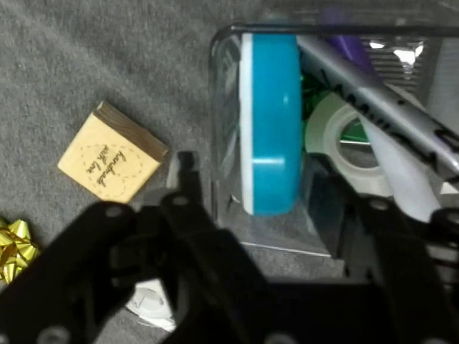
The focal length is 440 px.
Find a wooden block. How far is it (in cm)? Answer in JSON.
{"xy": [113, 154], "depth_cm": 26.8}
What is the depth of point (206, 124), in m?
0.27
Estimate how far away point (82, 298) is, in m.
0.09
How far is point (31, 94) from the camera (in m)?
0.29
